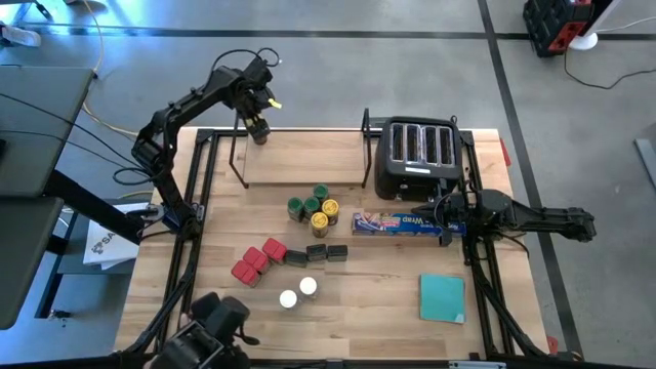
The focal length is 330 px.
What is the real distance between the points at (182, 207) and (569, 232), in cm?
107.5
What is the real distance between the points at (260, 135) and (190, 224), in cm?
33.0
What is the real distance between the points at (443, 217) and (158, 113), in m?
0.739
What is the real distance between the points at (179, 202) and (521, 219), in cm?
90.5
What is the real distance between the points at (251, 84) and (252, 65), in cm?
6.3
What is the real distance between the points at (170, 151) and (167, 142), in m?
0.020
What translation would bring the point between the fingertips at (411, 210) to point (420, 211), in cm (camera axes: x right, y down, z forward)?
2.2, 0.2, -1.2
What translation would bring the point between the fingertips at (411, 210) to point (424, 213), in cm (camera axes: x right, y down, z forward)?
3.2, 0.7, -1.7
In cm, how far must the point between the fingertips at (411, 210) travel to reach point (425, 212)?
3.8
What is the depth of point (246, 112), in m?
0.914
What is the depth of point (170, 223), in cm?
95.8
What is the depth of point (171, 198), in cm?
84.2
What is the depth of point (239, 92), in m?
0.801
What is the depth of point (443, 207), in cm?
88.5
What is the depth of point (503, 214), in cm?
83.5
